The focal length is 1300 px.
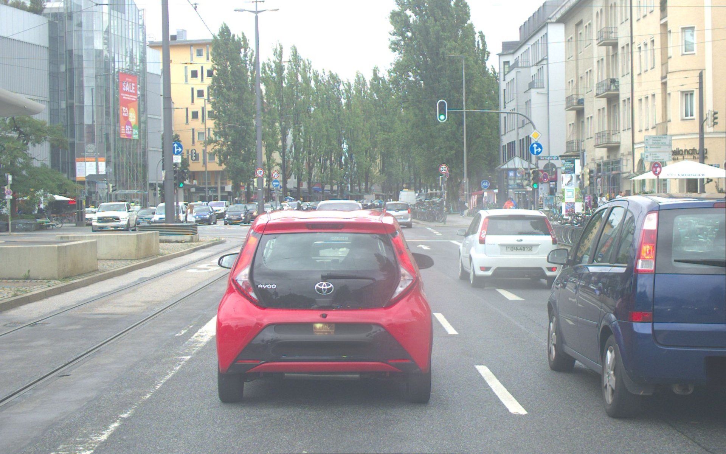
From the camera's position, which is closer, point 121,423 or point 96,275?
point 121,423

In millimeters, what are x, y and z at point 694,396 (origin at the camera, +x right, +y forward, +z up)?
(2144, 8323, -1111)

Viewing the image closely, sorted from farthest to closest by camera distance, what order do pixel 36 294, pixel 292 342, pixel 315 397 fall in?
pixel 36 294 → pixel 315 397 → pixel 292 342

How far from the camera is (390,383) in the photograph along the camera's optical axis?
9.30 meters

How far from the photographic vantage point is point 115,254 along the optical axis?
107ft

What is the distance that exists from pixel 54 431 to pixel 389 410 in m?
2.40

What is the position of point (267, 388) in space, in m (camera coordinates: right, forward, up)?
(-0.66, 9.26, -1.18)

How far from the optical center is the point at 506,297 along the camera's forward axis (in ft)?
69.7

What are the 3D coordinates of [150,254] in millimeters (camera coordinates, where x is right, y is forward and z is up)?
(-5375, 33109, -819)

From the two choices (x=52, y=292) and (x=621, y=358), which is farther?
(x=52, y=292)

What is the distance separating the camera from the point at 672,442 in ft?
27.8

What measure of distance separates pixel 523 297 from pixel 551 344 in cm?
717

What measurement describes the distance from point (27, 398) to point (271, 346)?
220 centimetres

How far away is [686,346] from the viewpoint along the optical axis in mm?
8334

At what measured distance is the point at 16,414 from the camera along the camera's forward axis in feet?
30.1

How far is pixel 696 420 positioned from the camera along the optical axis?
9.15 metres

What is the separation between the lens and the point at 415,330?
9.03 m

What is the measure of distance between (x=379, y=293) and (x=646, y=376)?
192cm

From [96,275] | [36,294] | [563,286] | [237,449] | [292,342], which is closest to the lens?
[237,449]

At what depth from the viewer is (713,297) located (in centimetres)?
831

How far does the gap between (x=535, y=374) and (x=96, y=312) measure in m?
8.24

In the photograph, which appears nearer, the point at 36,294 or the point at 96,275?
the point at 36,294

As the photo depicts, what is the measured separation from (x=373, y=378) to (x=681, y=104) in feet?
243
